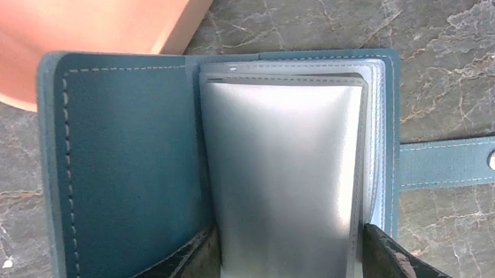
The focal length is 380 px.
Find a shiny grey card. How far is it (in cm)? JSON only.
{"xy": [281, 119], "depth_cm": 12.1}
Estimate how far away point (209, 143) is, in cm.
13.2
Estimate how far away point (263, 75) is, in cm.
12.6
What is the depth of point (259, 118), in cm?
12.3
